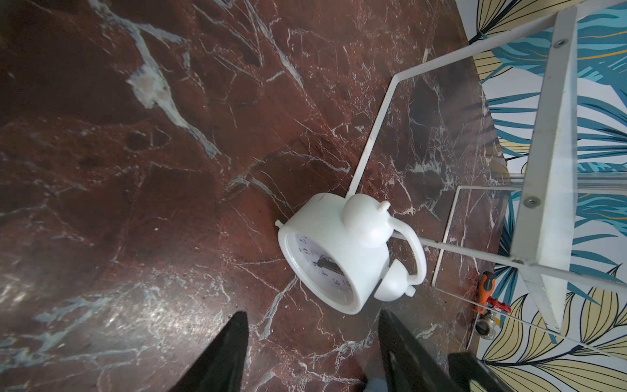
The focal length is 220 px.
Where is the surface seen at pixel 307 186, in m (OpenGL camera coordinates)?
(-0.006, 0.008, -0.224)

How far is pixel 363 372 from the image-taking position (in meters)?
0.30

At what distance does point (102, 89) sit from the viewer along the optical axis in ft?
0.42

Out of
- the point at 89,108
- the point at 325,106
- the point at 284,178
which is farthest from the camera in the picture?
the point at 325,106

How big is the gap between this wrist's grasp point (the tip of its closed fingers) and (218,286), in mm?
113

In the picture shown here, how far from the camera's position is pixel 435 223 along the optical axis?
16.03 inches

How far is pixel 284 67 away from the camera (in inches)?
7.89

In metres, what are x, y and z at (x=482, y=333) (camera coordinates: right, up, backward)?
(0.438, -0.333, -0.564)

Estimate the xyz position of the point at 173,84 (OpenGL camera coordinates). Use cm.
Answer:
(-9.6, 7.1, -15.0)

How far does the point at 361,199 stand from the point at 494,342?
80.9 cm

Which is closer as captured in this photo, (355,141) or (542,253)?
(542,253)

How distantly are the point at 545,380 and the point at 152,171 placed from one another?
0.92 m

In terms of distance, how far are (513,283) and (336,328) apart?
0.72 metres

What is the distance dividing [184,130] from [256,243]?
10.0 centimetres

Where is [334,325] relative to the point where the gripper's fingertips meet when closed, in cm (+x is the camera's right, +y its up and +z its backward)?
(2.6, -9.4, -16.6)

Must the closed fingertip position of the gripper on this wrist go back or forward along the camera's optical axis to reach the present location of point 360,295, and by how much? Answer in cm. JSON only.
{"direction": "forward", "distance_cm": 5.3}

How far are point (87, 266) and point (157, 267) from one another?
1.38 inches

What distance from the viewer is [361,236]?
14.5 cm

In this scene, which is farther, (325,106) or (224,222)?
(325,106)

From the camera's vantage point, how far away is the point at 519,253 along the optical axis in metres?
0.13

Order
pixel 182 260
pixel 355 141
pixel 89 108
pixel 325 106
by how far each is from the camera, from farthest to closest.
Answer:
pixel 355 141, pixel 325 106, pixel 182 260, pixel 89 108

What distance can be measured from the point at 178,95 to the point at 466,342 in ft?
2.50

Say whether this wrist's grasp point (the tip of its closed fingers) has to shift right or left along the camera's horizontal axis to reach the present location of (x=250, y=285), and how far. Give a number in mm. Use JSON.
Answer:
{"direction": "left", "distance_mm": 55}

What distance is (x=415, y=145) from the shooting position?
34.8 centimetres

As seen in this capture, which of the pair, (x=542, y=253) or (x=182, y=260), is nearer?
(x=542, y=253)

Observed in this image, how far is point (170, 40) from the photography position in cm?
14.8

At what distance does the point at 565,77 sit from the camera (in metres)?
0.16
